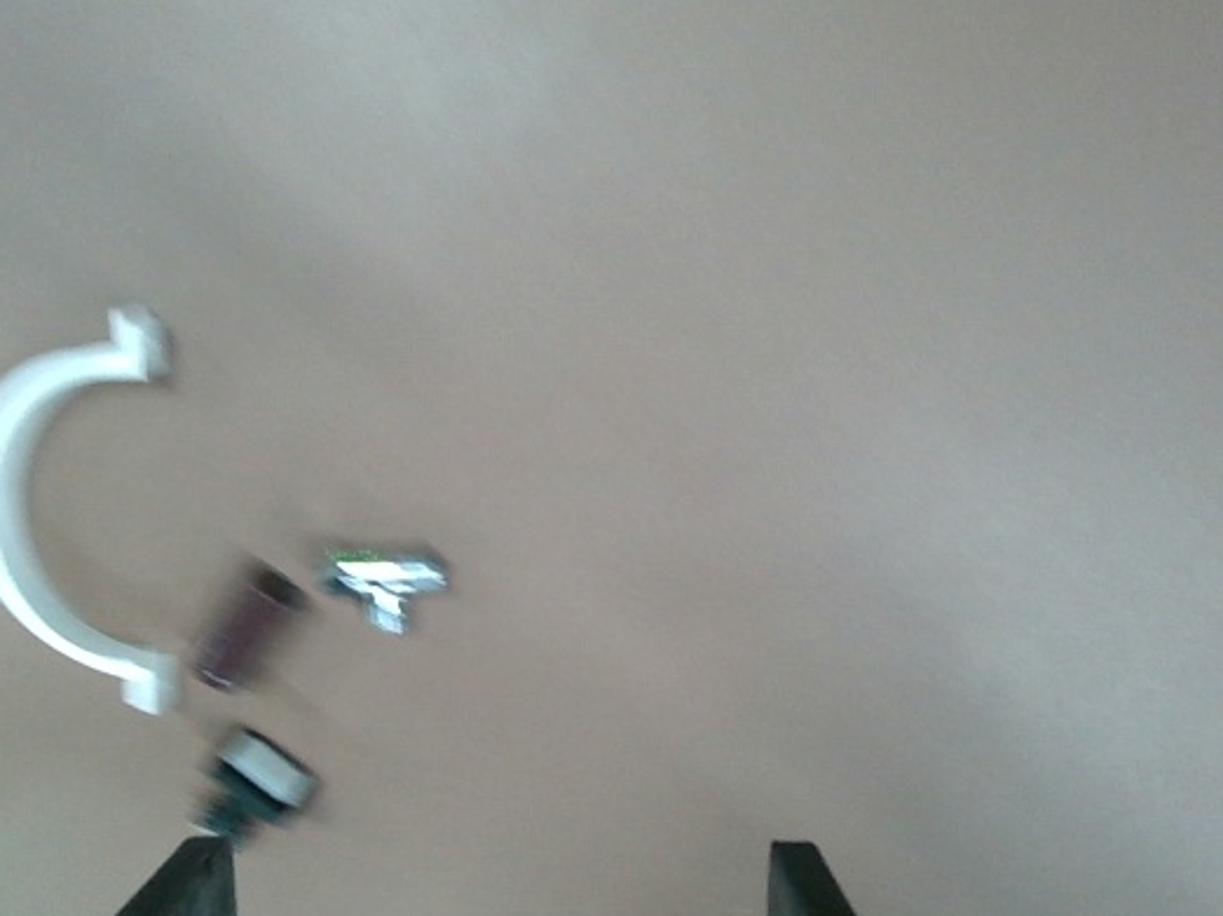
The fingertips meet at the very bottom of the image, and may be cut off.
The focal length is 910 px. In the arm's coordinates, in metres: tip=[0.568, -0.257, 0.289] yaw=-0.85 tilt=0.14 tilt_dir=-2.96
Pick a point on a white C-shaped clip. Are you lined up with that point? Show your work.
White C-shaped clip: pixel (15, 518)
Spot straight below the gripper: (580, 551)
Gap right in the image: about -0.295 m
Gap up in the image: about 0.018 m
Image right, in the arm's axes = (cos(yaw), sin(yaw)) = (cos(-0.85), sin(-0.85)) = (0.660, -0.751)
Image up, in the arm's axes = (-sin(yaw), cos(yaw)) = (0.751, 0.660)
Move = gap right * image right + gap up * image up = -0.295 * (0.660, -0.751) + 0.018 * (0.751, 0.660) = (-0.181, 0.233) m
Goal = tip + move = (0.568, -0.257) + (-0.181, 0.233) = (0.387, -0.024) m
Length of the move = sqrt((-0.181)^2 + 0.233^2) = 0.295 m
Lined up (within 0.02 m)? 0.295 >= 0.02, so no
